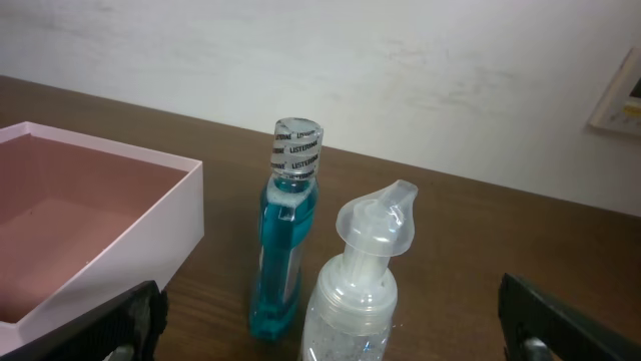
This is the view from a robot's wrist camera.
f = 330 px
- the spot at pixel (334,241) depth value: 15.3 inches
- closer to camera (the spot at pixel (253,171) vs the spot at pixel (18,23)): The spot at pixel (253,171)
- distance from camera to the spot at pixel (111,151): 12.9 inches
